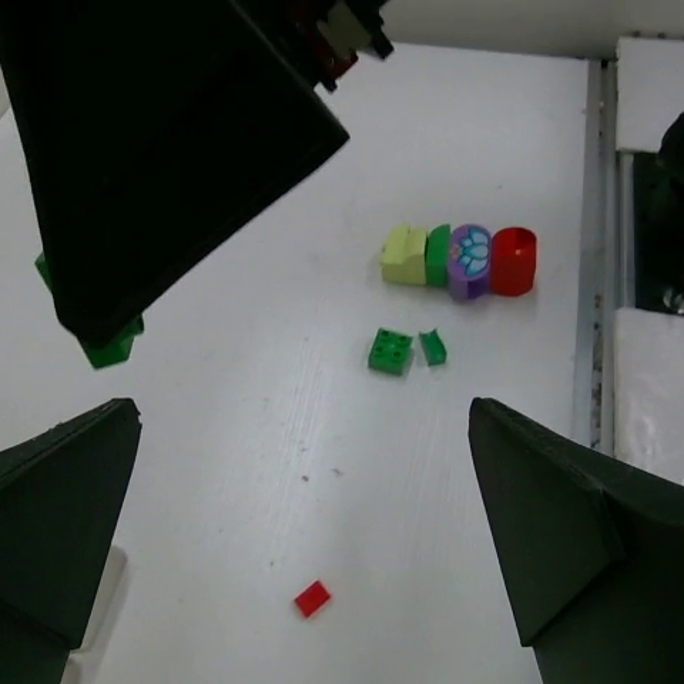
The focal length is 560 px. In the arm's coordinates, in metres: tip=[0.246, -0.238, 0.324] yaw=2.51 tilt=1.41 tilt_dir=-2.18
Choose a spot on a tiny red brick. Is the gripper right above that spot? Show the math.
Tiny red brick: at (314, 597)
Going straight down, the gripper lands at: (352, 574)
Offset right in the image ≈ -0.028 m
Offset up in the image ≈ -0.017 m
Image right, in the arm's axes = (cos(yaw), sin(yaw)) = (cos(2.51), sin(2.51)) = (-0.807, 0.590)
Image up, in the arm's axes = (-sin(yaw), cos(yaw)) = (-0.590, -0.807)
Move = offset right * image right + offset up * image up = -0.028 * (-0.807, 0.590) + (-0.017) * (-0.590, -0.807) = (0.033, -0.003) m
New position = tip + move = (0.246, -0.238) + (0.033, -0.003) = (0.279, -0.241) m
Length of the move = sqrt(0.033^2 + (-0.003)^2) = 0.033 m
Lined up (within 0.02 m)? 0.033 >= 0.02, so no
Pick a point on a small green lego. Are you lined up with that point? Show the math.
Small green lego: at (391, 352)
Going straight down, the gripper lands at: (352, 574)
Offset right in the image ≈ 0.040 m
Offset up in the image ≈ 0.177 m
Image right, in the arm's axes = (cos(yaw), sin(yaw)) = (cos(2.51), sin(2.51)) = (-0.807, 0.590)
Image up, in the arm's axes = (-sin(yaw), cos(yaw)) = (-0.590, -0.807)
Move = offset right * image right + offset up * image up = 0.040 * (-0.807, 0.590) + 0.177 * (-0.590, -0.807) = (-0.137, -0.119) m
New position = tip + move = (0.246, -0.238) + (-0.137, -0.119) = (0.109, -0.357) m
Length of the move = sqrt((-0.137)^2 + (-0.119)^2) = 0.181 m
Lined up (within 0.02 m)? 0.181 >= 0.02, so no
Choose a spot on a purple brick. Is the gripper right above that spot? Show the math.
Purple brick: at (469, 241)
Going straight down, the gripper lands at: (352, 574)
Offset right in the image ≈ 0.117 m
Offset up in the image ≈ 0.275 m
Image right, in the arm's axes = (cos(yaw), sin(yaw)) = (cos(2.51), sin(2.51)) = (-0.807, 0.590)
Image up, in the arm's axes = (-sin(yaw), cos(yaw)) = (-0.590, -0.807)
Move = offset right * image right + offset up * image up = 0.117 * (-0.807, 0.590) + 0.275 * (-0.590, -0.807) = (-0.257, -0.153) m
New position = tip + move = (0.246, -0.238) + (-0.257, -0.153) = (-0.011, -0.391) m
Length of the move = sqrt((-0.257)^2 + (-0.153)^2) = 0.299 m
Lined up (within 0.02 m)? 0.299 >= 0.02, so no
